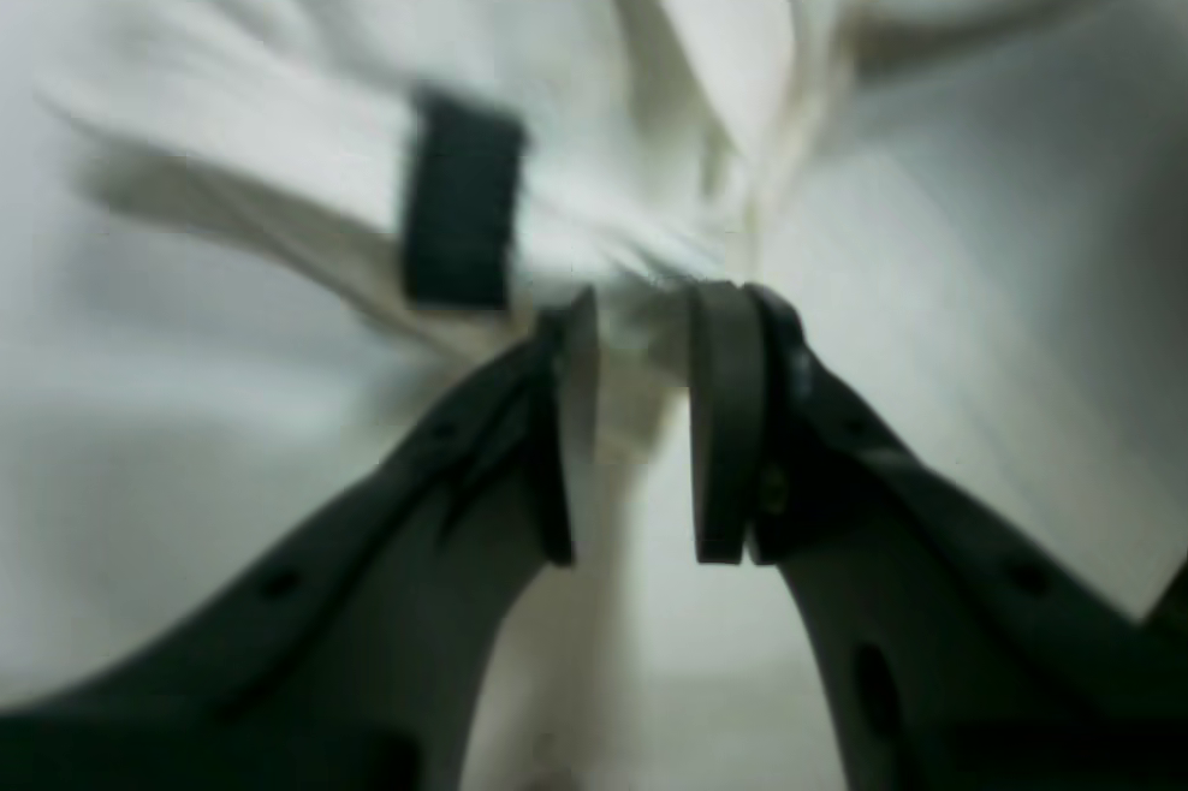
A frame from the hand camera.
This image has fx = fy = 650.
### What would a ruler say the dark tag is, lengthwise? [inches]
Physically, the dark tag is about 1.5 inches in length.

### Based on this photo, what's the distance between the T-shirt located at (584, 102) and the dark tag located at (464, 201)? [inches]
The 3D distance between the T-shirt and the dark tag comes to 1.2 inches.

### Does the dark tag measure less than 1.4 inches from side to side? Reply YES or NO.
YES.

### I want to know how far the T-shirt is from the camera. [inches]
From where the picture was taken, the T-shirt is about 4.9 inches away.

